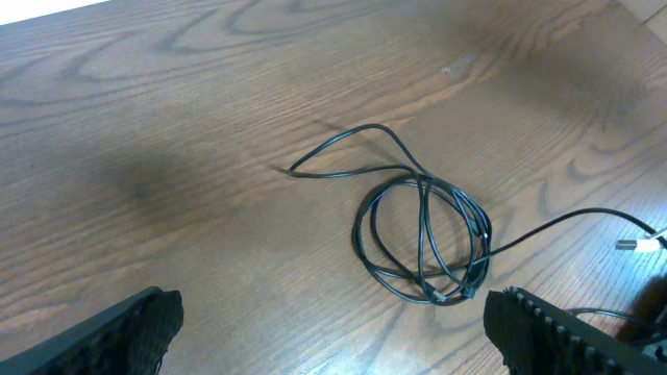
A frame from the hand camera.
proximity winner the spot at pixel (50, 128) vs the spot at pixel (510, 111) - The spot at pixel (50, 128).
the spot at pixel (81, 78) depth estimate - 39.9 centimetres.
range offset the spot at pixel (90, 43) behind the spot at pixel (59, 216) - 8.4 centimetres.
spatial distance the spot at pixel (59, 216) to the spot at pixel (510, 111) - 60.3 centimetres.
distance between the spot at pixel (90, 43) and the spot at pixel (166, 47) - 8.8 centimetres.
